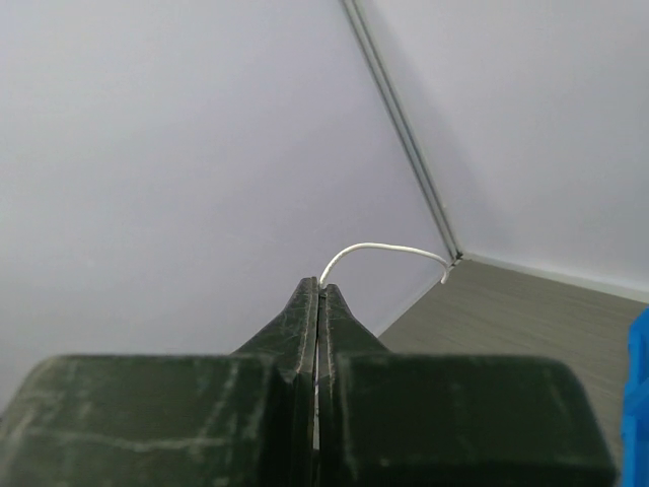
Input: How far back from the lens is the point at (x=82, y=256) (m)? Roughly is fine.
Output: 0.72 m
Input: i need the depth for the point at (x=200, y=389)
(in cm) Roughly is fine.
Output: 3 cm
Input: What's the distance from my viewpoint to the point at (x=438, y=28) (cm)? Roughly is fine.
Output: 75 cm
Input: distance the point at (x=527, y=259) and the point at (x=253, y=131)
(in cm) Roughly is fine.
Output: 69 cm
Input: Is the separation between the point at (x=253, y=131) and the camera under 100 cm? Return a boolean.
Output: true
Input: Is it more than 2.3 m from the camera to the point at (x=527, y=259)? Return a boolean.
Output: false
